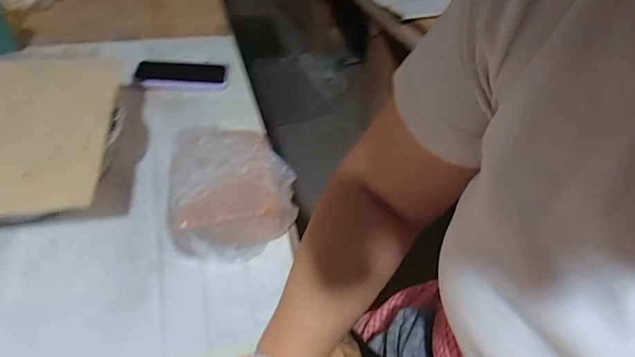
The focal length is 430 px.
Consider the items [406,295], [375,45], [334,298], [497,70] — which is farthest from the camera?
[375,45]

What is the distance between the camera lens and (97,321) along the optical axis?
0.402 meters

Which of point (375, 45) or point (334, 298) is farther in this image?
point (375, 45)

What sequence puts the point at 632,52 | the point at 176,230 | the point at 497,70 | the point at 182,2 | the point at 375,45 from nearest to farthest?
the point at 632,52 → the point at 497,70 → the point at 176,230 → the point at 182,2 → the point at 375,45

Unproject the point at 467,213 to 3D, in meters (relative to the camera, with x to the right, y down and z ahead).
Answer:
(0.086, 0.020, 0.246)

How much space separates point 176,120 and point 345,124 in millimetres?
992

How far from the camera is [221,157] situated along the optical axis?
49.5cm

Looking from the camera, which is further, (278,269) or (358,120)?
(358,120)

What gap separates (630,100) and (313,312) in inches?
9.73

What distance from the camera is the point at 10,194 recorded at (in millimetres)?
413

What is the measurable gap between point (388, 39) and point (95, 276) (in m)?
1.236

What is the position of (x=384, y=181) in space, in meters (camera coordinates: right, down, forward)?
(0.053, 0.002, 0.337)

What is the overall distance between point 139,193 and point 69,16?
65.0 centimetres

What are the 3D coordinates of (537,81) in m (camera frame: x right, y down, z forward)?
(0.098, -0.044, 0.193)

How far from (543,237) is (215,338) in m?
0.312

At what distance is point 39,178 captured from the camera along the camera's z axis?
0.432m

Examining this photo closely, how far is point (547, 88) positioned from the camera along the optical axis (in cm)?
18.9

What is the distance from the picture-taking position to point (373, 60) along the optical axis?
4.938ft

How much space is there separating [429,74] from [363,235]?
140mm

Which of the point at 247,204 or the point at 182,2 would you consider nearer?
the point at 247,204

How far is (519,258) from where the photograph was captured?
19.1cm

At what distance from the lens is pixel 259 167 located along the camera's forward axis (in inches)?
19.00

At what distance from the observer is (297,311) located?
1.109ft
